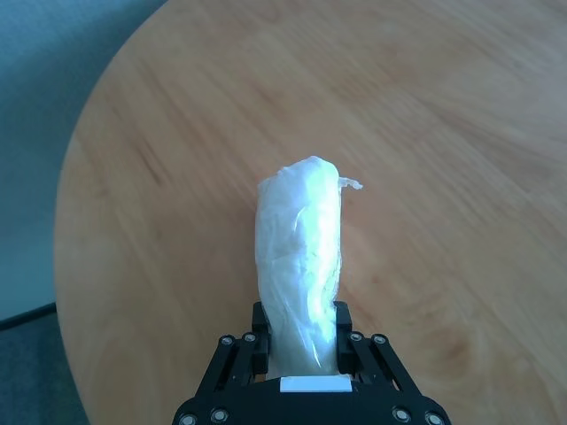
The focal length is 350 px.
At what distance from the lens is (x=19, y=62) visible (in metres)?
0.383

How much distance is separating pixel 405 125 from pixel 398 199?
2.46 inches

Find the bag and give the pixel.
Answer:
[300, 257]

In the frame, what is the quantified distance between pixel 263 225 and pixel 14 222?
606 mm

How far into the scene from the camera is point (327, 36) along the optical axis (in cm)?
29.6

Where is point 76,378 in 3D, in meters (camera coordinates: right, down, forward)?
(-0.110, 0.088, 0.187)

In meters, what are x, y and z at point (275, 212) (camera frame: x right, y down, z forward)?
(-0.002, -0.002, 0.175)

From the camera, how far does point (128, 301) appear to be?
0.672ft

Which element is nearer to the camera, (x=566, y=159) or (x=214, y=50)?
(x=566, y=159)

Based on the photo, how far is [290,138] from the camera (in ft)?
0.822

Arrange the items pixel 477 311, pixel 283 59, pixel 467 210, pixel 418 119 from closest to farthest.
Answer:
1. pixel 477 311
2. pixel 467 210
3. pixel 418 119
4. pixel 283 59

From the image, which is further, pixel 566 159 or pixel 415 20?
pixel 415 20

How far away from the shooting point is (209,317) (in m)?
0.198

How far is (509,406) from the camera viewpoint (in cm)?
17.1

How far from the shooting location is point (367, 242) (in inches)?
8.39

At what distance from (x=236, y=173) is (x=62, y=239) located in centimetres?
12.1

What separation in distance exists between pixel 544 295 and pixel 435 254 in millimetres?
61

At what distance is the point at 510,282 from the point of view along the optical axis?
0.649 feet
